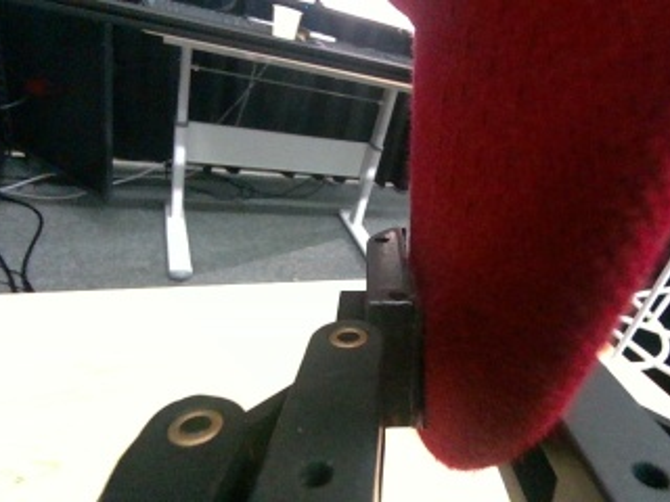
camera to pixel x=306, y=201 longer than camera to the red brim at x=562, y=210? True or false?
True
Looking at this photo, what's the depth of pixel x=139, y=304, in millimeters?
473mm
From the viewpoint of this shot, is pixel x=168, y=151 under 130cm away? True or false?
False
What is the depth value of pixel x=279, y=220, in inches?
73.9in
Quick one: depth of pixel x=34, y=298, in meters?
0.451m
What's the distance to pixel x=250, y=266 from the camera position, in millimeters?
1556mm
